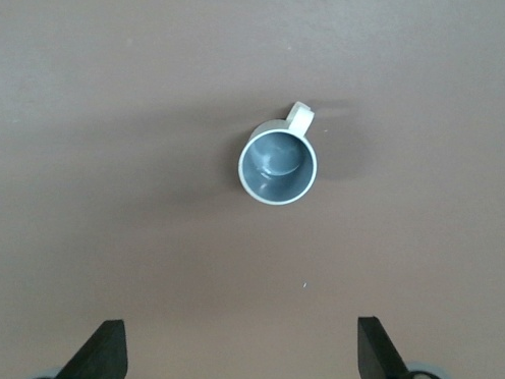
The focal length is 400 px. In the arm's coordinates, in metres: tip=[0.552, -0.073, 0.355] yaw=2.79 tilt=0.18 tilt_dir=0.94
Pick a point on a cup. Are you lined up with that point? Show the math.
Cup: at (277, 168)
Spot straight below the gripper: (271, 148)
Error right in the picture ≈ 0.008 m
Error up in the picture ≈ -0.027 m
Picture right, in the arm's axes = (cos(yaw), sin(yaw)) = (cos(2.79), sin(2.79)) = (-0.939, 0.344)
Picture up, in the arm's axes = (-sin(yaw), cos(yaw)) = (-0.344, -0.939)
Move = error right × picture right + error up × picture up = 0.008 × (-0.939, 0.344) + (-0.027) × (-0.344, -0.939) = (0.002, 0.028) m
Goal = tip + move = (0.552, -0.073) + (0.002, 0.028) = (0.554, -0.045) m
Length of the move = √(0.002² + 0.028²) = 0.028 m
Lined up (within 0.02 m)? 0.028 ≥ 0.02, so no
